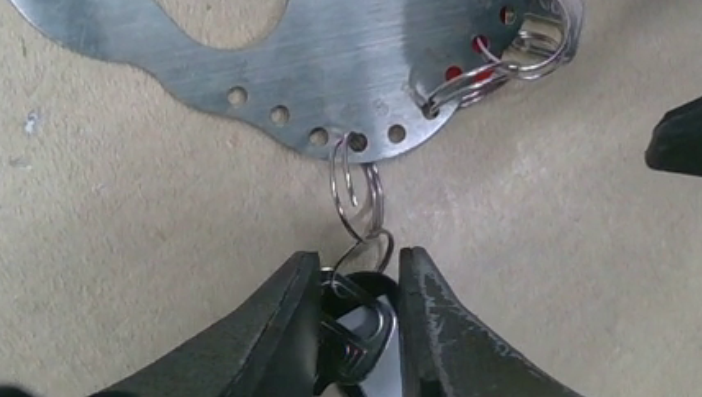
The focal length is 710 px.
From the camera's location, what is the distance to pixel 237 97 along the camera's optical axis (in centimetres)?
14.9

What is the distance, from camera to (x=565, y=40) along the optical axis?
0.172 m

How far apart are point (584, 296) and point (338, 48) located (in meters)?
0.092

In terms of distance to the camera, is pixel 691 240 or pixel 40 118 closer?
pixel 40 118

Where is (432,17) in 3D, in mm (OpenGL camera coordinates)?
(19, 42, -158)

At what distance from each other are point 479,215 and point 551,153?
2.5 centimetres

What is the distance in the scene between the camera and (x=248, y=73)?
148 mm

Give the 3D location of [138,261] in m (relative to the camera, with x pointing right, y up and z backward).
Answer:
(-0.042, -0.012, -0.146)

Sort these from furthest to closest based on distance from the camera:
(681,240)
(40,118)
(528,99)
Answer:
(681,240) > (528,99) > (40,118)

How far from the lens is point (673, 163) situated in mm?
111

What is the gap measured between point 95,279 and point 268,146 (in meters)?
0.043

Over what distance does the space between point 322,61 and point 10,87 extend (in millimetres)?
61

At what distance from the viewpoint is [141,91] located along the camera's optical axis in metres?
0.143

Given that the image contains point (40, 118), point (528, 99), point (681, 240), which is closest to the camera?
point (40, 118)

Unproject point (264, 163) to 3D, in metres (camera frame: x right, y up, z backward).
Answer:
(-0.018, 0.008, -0.152)

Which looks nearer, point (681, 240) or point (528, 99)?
point (528, 99)

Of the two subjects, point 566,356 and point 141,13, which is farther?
point 566,356

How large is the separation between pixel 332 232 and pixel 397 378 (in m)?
0.038

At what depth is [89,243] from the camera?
0.468ft

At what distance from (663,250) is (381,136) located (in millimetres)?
90

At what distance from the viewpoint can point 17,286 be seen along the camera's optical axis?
0.139 meters

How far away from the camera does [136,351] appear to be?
14.8 cm

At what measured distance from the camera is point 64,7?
13.5cm
